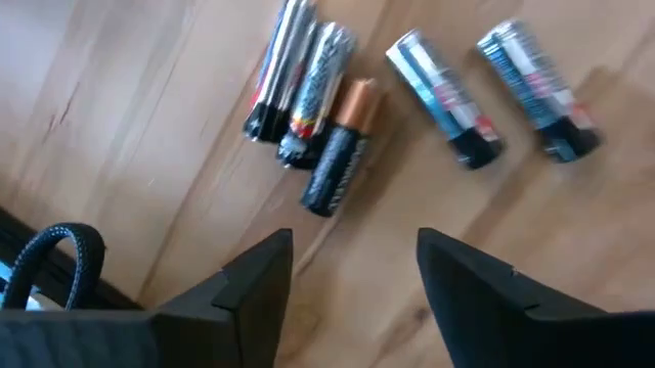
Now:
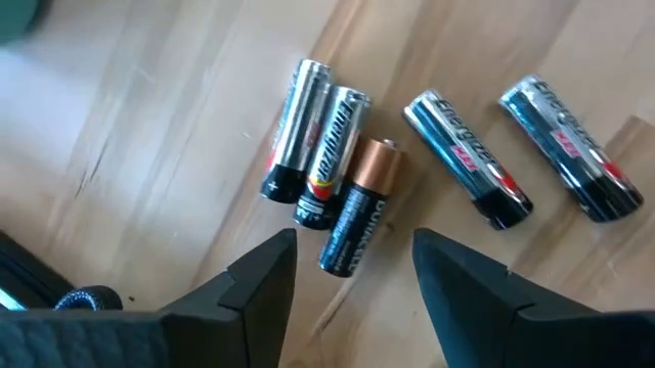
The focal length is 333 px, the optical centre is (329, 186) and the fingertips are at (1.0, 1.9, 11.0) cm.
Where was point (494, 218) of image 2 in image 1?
[467, 159]
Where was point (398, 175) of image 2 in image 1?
[379, 115]
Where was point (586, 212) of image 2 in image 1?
[551, 152]
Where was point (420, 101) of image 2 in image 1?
[403, 43]
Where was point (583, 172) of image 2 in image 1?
[551, 112]
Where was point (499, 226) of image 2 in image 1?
[472, 166]
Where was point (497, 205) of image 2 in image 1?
[471, 144]
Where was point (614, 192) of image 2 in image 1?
[578, 133]
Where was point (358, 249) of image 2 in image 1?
[339, 189]
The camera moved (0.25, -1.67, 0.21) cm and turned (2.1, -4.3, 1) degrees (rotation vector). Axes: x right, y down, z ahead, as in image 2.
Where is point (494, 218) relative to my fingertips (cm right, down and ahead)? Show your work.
Same point in image 1: (467, 159)
Lens distortion: small
Without the rotation = (467, 159) rotated by (-2.1, 4.3, -1) degrees = (496, 168)
Parallax in y = 168 - 218 = -50 px
Pixels from centre = 168 - 186 = -18 px
Depth = (focal length · move down - pixels from centre · move ahead) / parallax = (333 · (-1.67) - (-18) · 0.21) / (-50) = (-556.11 - (-3.78)) / (-50) = -552.33 / (-50) = 11.0 cm
Right of the camera = (x - centre x) · depth / focal length = (494 - 329) · 11.0 / 333 = 5.5 cm
Down from the camera = (y - centre y) · depth / focal length = (218 - 186) · 11.0 / 333 = 1.1 cm
Offset = (right, down, depth) - fingertips = (5.5, 1.1, 11.0) - (1.0, 1.9, 11.0) = (4.5, -0.8, 0.0) cm
Would closing now pinch that exact spot? maybe
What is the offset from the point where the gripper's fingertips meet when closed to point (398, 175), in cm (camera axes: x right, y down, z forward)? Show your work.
Same point in image 1: (379, 115)
Lens distortion: small
Without the rotation = (379, 115) rotated by (-2.1, 4.3, -1) degrees = (403, 126)
Parallax in y = 126 - 175 = -49 px
Pixels from centre = 126 - 186 = -60 px
Depth = (focal length · move down - pixels from centre · move ahead) / parallax = (333 · (-1.67) - (-60) · 0.21) / (-49) = (-556.11 - (-12.6)) / (-49) = -543.51 / (-49) = 11.1 cm
Right of the camera = (x - centre x) · depth / focal length = (398 - 329) · 11.1 / 333 = 2.3 cm
Down from the camera = (y - centre y) · depth / focal length = (175 - 186) · 11.1 / 333 = -0.4 cm
Offset = (right, down, depth) - fingertips = (2.3, -0.4, 11.1) - (1.0, 1.9, 11.0) = (1.3, -2.3, 0.1) cm
Would closing now pinch that exact spot? no
